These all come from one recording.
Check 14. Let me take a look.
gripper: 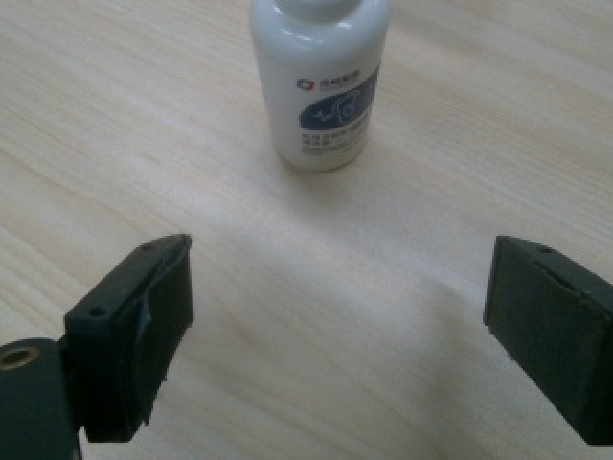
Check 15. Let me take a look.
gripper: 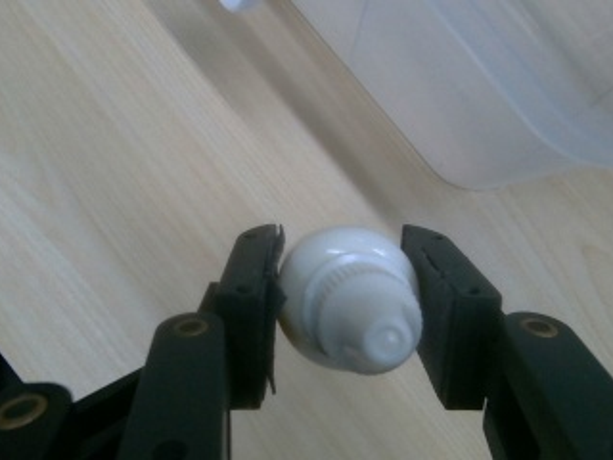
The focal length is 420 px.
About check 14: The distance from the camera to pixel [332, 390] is 11.4 cm.
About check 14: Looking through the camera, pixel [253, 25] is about 8.8 cm away.
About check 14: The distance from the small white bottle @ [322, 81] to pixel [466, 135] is 6.7 cm.
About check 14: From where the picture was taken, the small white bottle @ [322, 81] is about 9.1 cm away.
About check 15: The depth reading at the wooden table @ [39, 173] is 19.7 cm.
